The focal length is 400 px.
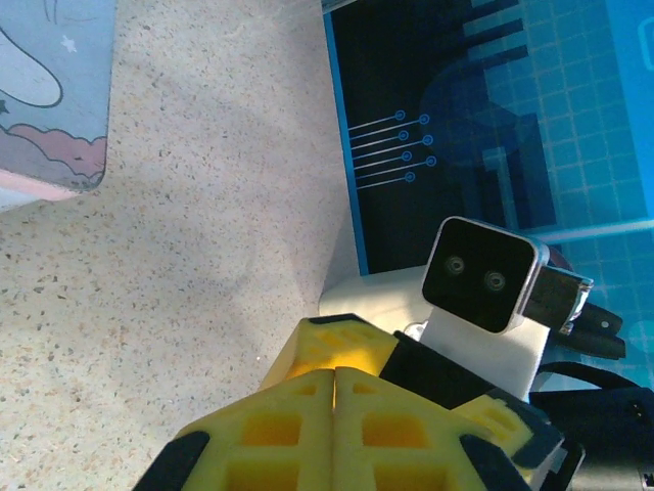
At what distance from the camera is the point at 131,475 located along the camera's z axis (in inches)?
8.92

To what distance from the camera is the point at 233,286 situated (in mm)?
339

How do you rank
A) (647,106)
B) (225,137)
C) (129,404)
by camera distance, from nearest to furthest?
(129,404), (225,137), (647,106)

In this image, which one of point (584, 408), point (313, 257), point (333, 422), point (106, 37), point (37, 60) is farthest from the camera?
point (313, 257)

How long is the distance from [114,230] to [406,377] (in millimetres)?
192

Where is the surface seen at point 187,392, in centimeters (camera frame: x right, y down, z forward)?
(-9.7, 10.2, 27.5)

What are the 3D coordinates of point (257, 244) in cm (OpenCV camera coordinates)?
(-6.7, 0.0, 38.2)

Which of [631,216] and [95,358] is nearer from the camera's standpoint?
[95,358]

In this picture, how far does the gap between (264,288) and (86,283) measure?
0.178 metres

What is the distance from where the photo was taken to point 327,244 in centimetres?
53.6

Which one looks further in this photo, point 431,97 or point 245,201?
point 431,97

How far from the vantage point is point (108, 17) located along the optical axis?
17.1cm

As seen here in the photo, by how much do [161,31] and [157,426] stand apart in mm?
288

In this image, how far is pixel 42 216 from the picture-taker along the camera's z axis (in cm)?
20.5

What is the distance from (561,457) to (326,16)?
2.506 ft

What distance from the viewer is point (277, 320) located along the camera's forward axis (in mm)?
395

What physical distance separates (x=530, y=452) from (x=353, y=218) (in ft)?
1.884

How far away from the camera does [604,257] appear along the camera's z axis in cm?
56.0

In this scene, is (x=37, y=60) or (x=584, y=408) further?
(x=584, y=408)

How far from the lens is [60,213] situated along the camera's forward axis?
0.703 feet

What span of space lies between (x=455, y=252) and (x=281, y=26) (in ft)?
1.516

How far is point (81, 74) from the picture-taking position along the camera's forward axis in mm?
155

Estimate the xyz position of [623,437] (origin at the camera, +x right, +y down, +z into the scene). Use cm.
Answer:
(14.2, 9.2, 18.8)
